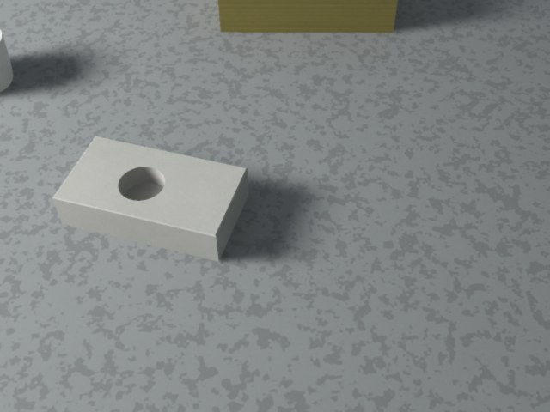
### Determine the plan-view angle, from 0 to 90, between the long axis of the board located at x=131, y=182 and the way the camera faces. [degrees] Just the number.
73

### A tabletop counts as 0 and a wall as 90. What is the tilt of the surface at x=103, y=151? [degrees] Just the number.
0

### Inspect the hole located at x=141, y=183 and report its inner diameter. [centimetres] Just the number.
2.1

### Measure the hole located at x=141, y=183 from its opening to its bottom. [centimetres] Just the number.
1.0

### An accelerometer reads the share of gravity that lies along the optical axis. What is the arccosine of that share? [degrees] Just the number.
41

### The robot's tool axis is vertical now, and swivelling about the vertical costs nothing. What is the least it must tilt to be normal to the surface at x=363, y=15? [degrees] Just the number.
90

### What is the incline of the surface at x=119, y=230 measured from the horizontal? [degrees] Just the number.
90

